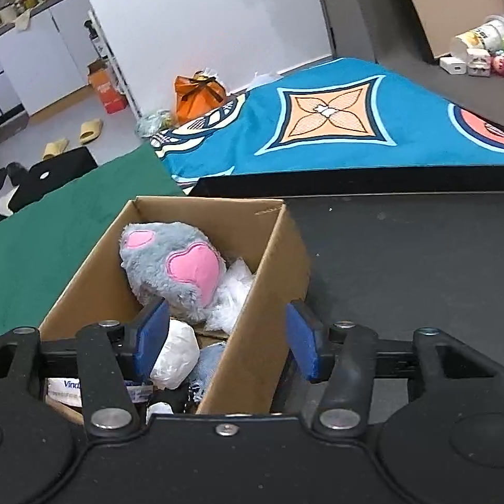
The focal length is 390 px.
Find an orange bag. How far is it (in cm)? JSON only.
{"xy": [199, 93], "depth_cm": 141.2}
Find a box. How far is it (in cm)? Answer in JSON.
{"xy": [257, 232], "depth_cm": 31.7}
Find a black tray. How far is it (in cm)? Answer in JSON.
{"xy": [469, 251], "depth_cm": 30.3}
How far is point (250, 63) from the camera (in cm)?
159.4
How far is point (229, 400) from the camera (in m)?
0.209
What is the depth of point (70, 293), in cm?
29.1
